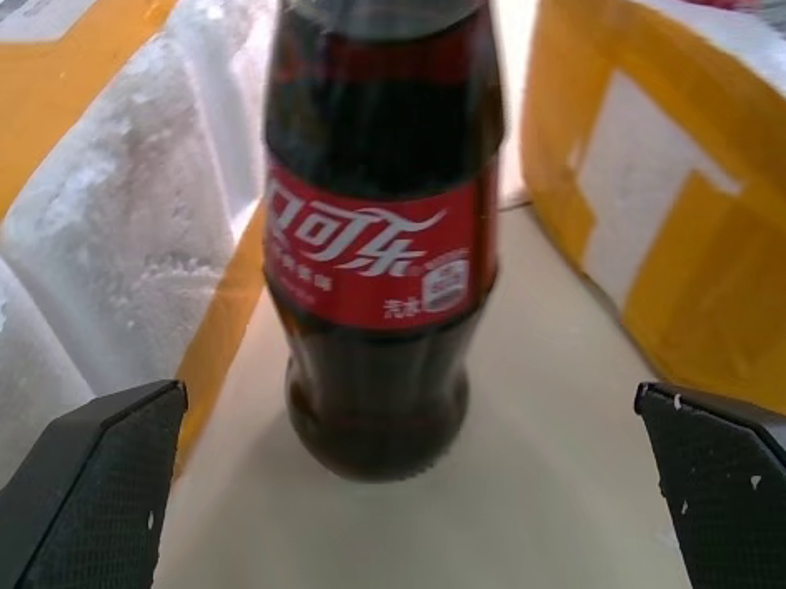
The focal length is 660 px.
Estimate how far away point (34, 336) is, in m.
0.124
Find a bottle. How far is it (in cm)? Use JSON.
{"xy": [383, 117], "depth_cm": 11.2}
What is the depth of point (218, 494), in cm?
19.9
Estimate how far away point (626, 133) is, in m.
0.187
